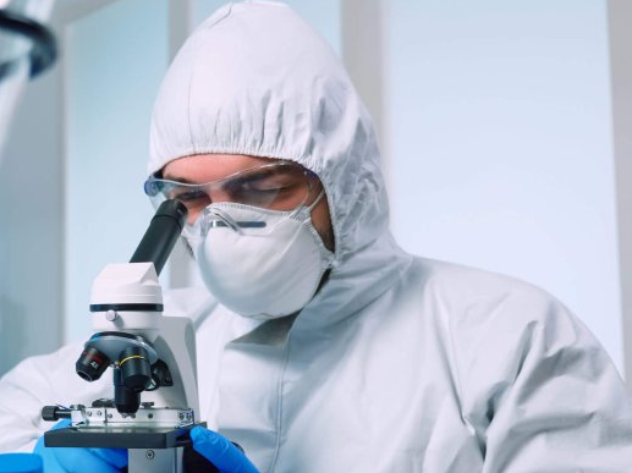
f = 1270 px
Is the white n95 respirator mask at (259, 257) small enough across to fit a 2 inches opening?
No.
Tell me the distance from the camera to the white n95 respirator mask at (259, 257).
~45.0 inches.
What's the overall length of the goggles lens?
~6.1 inches.
